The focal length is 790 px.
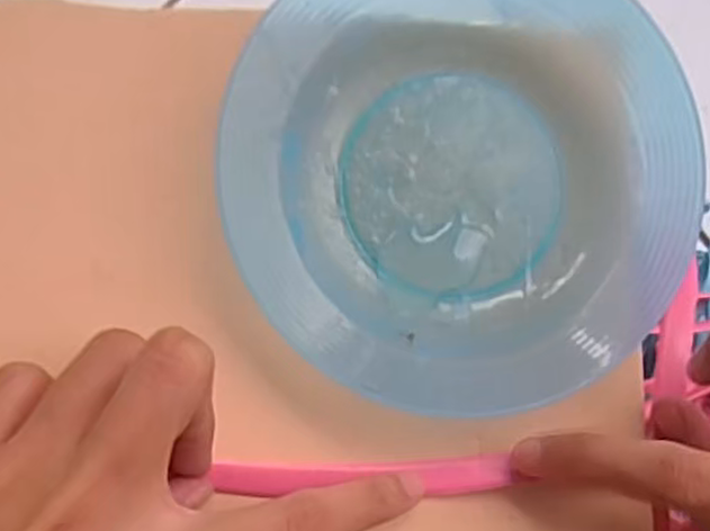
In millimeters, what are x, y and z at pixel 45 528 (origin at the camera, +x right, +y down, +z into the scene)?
(-66, 56, 167)

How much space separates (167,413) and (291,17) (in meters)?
0.11

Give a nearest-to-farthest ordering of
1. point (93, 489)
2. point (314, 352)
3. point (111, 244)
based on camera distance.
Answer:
point (93, 489)
point (314, 352)
point (111, 244)

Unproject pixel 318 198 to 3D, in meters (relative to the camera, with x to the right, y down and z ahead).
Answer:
(-0.010, -0.018, 0.228)

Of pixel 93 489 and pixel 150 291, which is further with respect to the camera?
pixel 150 291

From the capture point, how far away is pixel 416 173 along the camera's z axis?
0.768 feet

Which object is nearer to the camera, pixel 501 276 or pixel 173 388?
pixel 173 388

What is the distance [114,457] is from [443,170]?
0.403 feet

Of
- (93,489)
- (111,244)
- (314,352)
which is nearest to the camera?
(93,489)

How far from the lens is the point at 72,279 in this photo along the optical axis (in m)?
0.22

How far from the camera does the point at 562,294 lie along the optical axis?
0.23m

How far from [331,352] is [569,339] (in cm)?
6.8

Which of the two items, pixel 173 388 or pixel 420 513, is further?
pixel 420 513

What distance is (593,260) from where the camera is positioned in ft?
0.76

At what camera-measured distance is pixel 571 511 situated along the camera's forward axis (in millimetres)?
226

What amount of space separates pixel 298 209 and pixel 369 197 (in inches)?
0.90

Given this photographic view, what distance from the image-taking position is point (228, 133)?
21.2cm

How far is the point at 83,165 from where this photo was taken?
230 mm

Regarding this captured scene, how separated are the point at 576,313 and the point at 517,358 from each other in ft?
0.08

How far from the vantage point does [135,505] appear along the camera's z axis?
17.6 cm

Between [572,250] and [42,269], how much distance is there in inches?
5.99

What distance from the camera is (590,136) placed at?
0.23 m

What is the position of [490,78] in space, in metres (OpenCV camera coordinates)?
(0.040, -0.055, 0.238)
